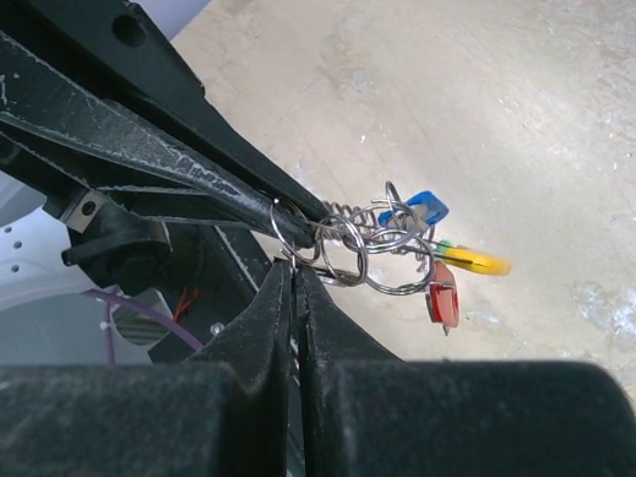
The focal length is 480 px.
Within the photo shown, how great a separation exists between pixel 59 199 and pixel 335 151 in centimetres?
32.6

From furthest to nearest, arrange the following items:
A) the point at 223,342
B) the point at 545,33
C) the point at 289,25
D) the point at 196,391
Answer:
the point at 289,25
the point at 545,33
the point at 223,342
the point at 196,391

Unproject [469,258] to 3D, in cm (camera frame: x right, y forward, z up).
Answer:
(4.7, 15.2, -0.6)

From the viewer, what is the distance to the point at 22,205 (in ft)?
2.000

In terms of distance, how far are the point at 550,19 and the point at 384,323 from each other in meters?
0.304

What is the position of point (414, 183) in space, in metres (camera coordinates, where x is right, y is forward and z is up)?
(0.086, 0.433, 0.049)

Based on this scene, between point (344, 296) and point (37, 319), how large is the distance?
374mm

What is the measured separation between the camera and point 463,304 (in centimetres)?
39.5

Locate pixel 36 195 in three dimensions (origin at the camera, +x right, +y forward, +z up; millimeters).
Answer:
(-366, 603, 56)

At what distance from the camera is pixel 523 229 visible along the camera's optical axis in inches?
15.43

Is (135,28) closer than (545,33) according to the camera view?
Yes

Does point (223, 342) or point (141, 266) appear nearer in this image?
point (223, 342)

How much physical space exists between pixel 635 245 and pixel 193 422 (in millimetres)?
409

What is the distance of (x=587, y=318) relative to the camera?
36.2 centimetres

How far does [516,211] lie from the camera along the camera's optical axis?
0.397m

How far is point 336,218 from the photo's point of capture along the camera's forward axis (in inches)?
6.01

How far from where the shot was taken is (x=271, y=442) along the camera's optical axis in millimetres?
57

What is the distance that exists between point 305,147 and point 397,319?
0.630 feet

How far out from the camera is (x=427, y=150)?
1.432ft

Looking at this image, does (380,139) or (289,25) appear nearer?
(380,139)

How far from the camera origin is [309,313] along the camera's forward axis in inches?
4.11

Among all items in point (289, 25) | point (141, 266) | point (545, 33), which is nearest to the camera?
point (141, 266)

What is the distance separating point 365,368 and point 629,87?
449 millimetres
